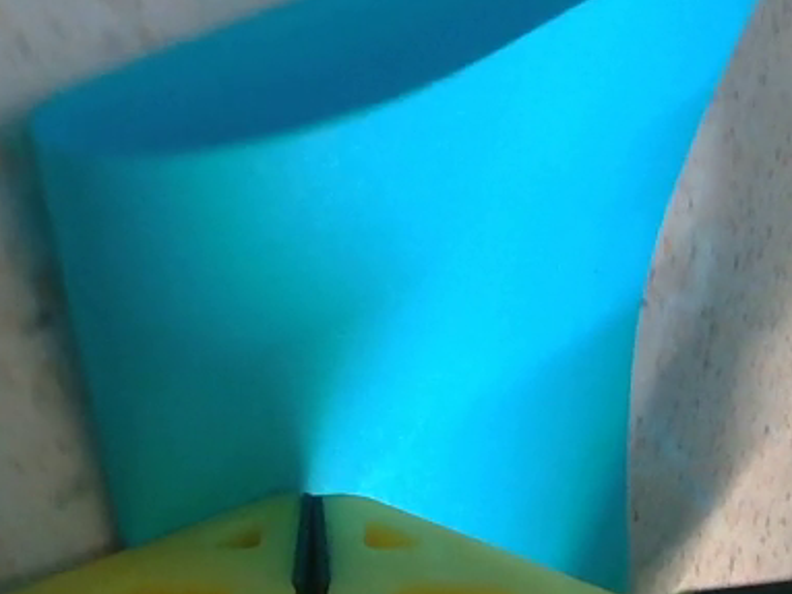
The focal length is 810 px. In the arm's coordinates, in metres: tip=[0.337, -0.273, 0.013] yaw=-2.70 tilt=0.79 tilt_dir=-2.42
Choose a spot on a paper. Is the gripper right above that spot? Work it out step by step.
Paper: pixel (362, 282)
Going straight down, the gripper lands at: (295, 524)
Offset right in the picture ≈ 0.008 m
Offset up in the picture ≈ 0.029 m
Picture right, in the arm's axes = (cos(yaw), sin(yaw)) = (cos(-2.70), sin(-2.70)) = (-0.904, -0.427)
Picture up, in the arm's axes = (-sin(yaw), cos(yaw)) = (0.427, -0.904)
Move = offset right × picture right + offset up × picture up = 0.008 × (-0.904, -0.427) + 0.029 × (0.427, -0.904) = (0.005, -0.030) m
Goal = tip + move = (0.337, -0.273) + (0.005, -0.030) = (0.342, -0.303) m
Distance to move = √(0.005² + (-0.030)²) = 0.030 m
Lined up (within 0.02 m)? 0.030 ≥ 0.02, so no
